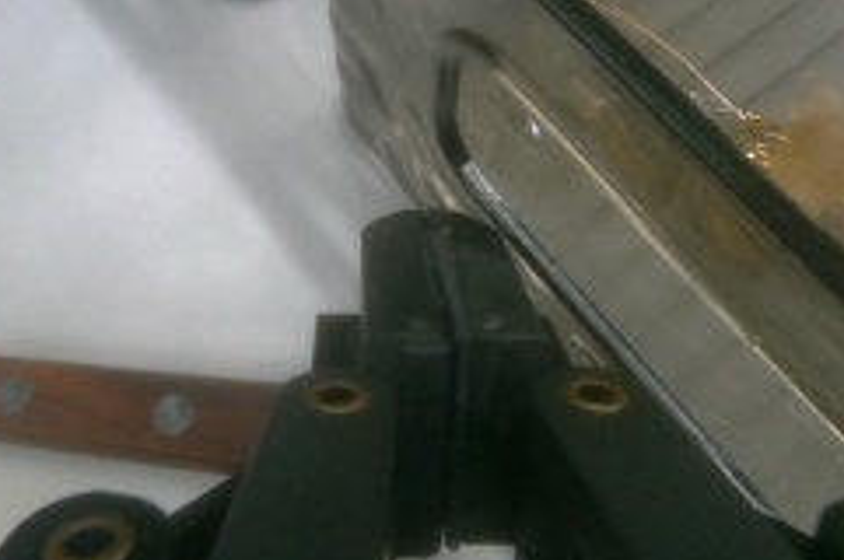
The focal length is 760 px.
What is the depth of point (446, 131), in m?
0.104
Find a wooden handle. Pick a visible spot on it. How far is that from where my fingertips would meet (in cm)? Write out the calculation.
Where the fingertips would meet: pixel (416, 265), depth ≈ 11.2 cm
Wooden handle: pixel (173, 421), depth ≈ 11.2 cm
Forward = object depth - fingertip depth = 11.2 - 11.2 = 0.0 cm
Right of the fingertips ≈ -3.6 cm
Down from the fingertips ≈ 2.3 cm
Straight-line distance = √(forward² + right² + down²) = √(0.0² + (-3.6)² + 2.3²) = 4.3 cm
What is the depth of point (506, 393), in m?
0.073
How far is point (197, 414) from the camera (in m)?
0.108
